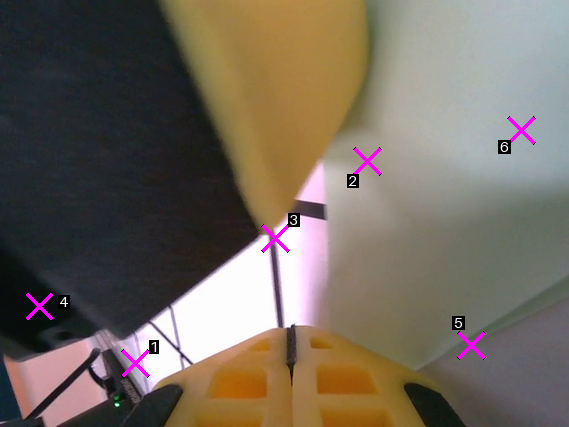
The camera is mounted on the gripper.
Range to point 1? 31.1 cm, roughly.
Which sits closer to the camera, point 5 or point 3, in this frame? Point 5 is closer.
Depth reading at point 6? 5.0 cm or so.
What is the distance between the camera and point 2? 7.2 cm or so.
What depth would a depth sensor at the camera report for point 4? Approximately 6.4 cm.
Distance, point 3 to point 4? I get 5.9 cm.
